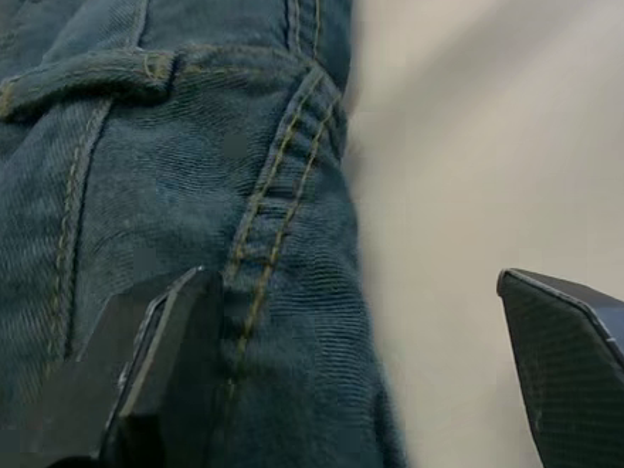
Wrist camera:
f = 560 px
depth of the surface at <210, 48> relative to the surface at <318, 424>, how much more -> 1.8 inches.
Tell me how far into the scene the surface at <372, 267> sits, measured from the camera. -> 4.9 inches.
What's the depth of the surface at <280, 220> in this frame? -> 4.2 inches.
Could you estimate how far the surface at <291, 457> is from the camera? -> 3.1 inches.
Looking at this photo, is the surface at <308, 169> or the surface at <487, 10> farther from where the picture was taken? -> The surface at <487, 10>.
